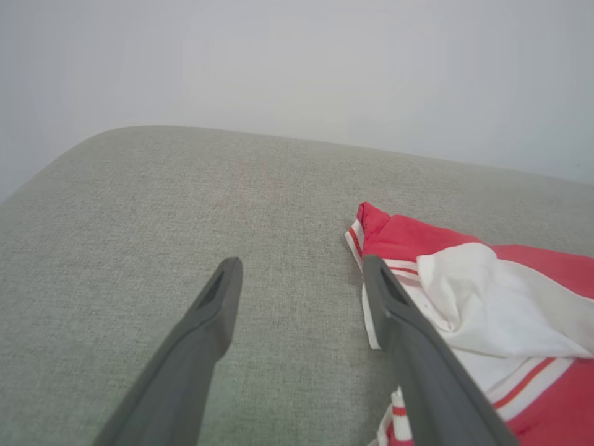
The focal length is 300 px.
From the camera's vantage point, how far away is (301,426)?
0.15 meters

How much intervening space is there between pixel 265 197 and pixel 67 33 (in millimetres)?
445

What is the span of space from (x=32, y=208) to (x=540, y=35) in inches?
28.18

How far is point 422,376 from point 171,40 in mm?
545

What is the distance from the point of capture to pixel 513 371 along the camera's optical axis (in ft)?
0.52

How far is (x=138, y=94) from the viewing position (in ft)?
1.64

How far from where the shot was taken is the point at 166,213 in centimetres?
25.2

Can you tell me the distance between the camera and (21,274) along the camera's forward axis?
203mm

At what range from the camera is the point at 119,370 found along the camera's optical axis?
163 millimetres

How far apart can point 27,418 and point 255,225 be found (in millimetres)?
169

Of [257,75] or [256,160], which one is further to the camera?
[257,75]

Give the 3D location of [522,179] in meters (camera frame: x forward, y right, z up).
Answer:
(0.341, 0.264, 0.051)

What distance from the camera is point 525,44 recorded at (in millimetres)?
465

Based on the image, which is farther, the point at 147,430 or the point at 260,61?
the point at 260,61

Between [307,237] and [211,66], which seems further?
[211,66]

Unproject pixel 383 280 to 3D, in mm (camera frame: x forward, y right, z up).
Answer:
(91, 26, -17)

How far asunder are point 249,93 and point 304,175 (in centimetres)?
27.8

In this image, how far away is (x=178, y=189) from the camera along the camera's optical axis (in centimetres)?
27.6

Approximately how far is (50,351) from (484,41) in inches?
25.46

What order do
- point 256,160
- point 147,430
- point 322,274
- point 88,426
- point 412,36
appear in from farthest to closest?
point 412,36 > point 256,160 > point 322,274 > point 88,426 > point 147,430

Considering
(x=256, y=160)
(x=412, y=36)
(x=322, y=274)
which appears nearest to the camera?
(x=322, y=274)

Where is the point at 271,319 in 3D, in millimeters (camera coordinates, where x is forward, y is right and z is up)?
(189, -16, -59)

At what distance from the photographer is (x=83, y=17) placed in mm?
426
